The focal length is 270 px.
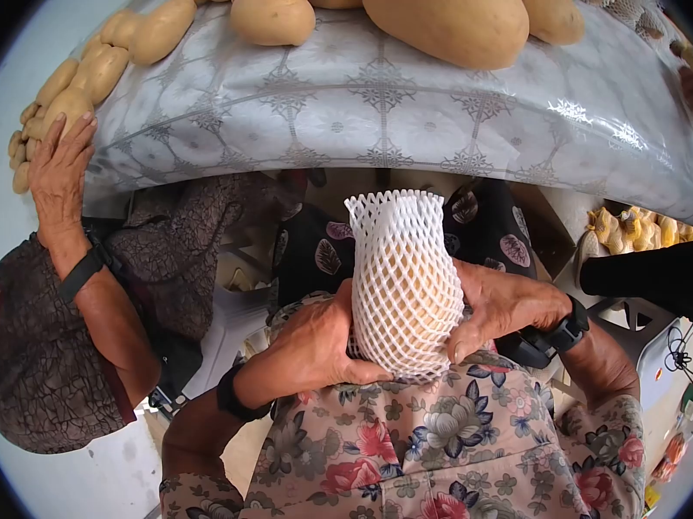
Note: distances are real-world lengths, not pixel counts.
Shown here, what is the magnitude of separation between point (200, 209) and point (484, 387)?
1.711 ft

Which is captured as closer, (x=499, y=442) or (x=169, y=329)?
(x=499, y=442)

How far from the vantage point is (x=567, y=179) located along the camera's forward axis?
20.5cm

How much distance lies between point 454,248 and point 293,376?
325mm

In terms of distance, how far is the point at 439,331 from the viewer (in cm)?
18.1

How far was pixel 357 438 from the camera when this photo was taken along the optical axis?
162 mm

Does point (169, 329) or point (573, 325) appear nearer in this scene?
point (573, 325)

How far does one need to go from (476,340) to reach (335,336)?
11.2cm

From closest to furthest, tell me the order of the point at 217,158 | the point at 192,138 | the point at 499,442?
1. the point at 499,442
2. the point at 192,138
3. the point at 217,158

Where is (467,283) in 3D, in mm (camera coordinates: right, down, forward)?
(100, 20, 205)

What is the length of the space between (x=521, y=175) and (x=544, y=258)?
0.698 meters

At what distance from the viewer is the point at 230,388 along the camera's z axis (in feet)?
0.666

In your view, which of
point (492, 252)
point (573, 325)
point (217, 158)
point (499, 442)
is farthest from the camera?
point (492, 252)

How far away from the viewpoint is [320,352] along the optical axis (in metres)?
0.202

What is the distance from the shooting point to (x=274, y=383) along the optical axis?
193 mm

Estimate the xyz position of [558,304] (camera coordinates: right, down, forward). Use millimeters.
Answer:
(186, 38, 177)

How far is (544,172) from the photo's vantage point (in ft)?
0.688

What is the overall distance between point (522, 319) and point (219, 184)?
1.793 feet

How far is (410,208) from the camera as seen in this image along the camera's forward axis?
17.1cm

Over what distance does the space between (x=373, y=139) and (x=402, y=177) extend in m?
0.671

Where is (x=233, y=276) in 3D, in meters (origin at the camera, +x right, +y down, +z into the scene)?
(-0.449, 0.064, 0.991)

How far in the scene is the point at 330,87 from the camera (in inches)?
7.47
